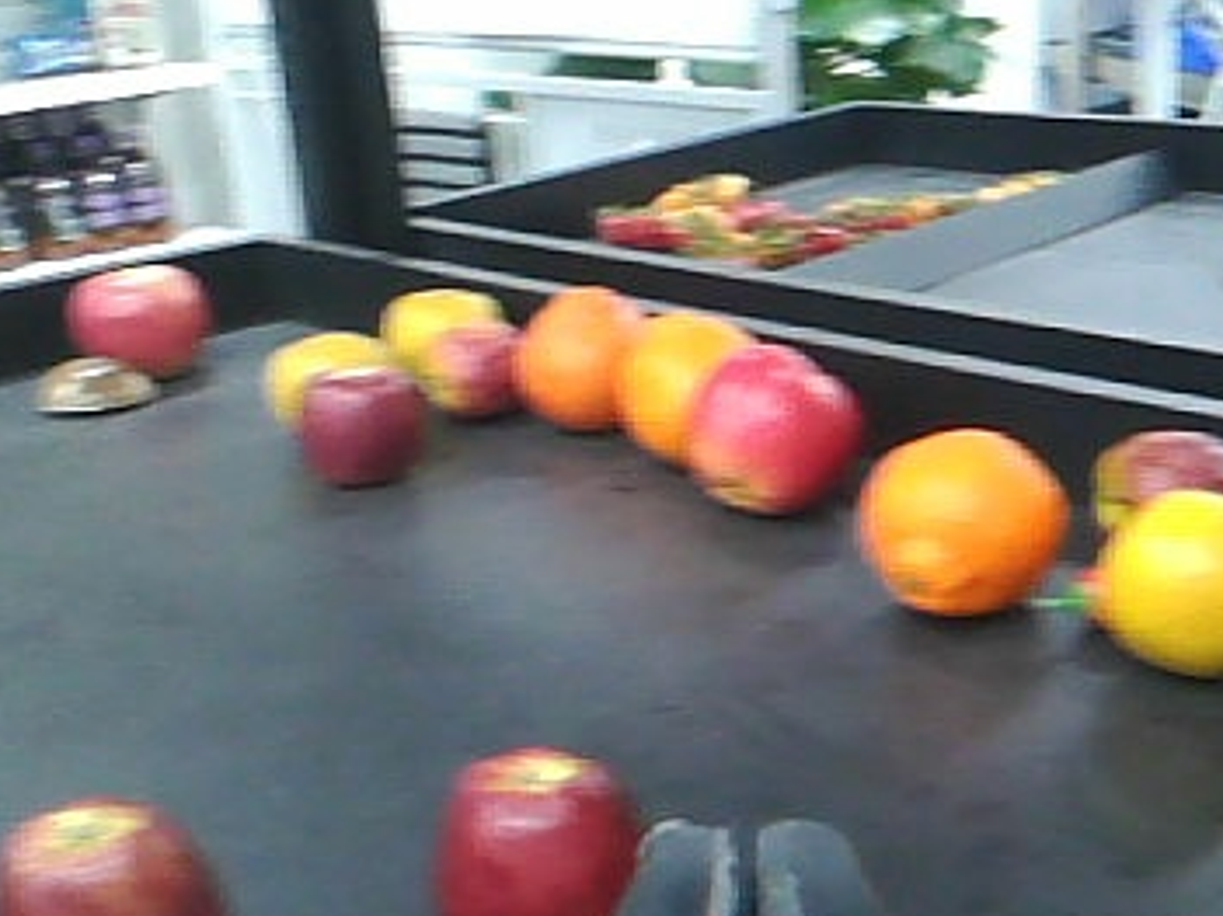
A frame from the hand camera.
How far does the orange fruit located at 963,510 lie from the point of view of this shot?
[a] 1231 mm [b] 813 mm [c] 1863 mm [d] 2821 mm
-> [b]
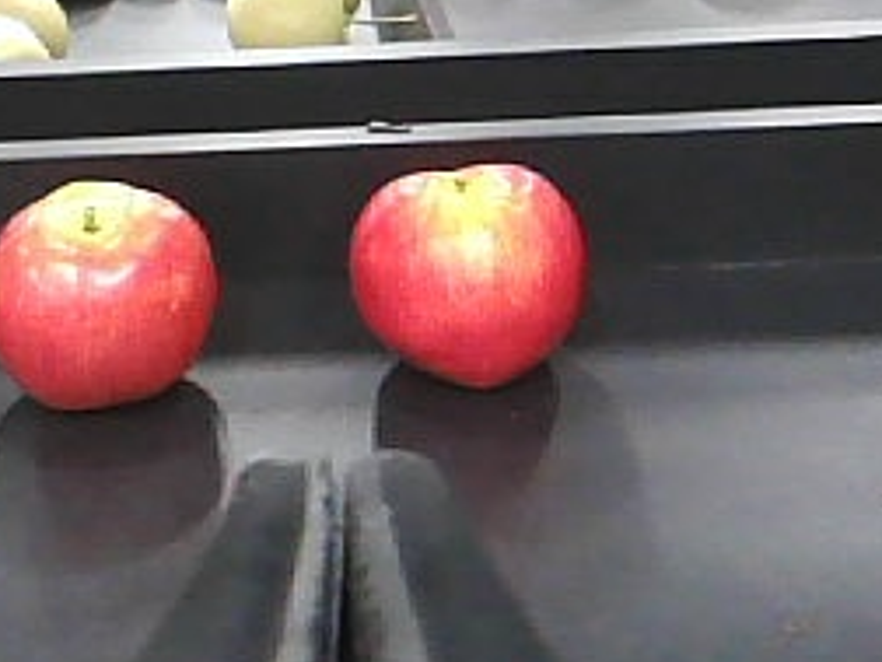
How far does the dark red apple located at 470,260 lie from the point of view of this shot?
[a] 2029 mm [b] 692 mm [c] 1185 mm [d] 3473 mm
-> [b]
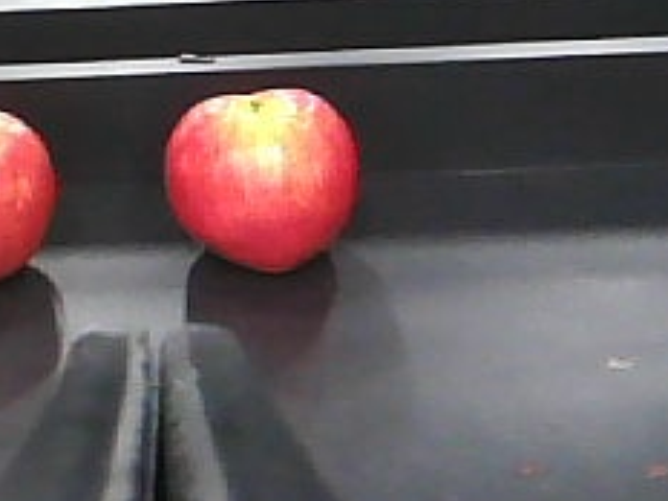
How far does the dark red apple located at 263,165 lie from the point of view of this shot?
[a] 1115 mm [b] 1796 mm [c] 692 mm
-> [c]
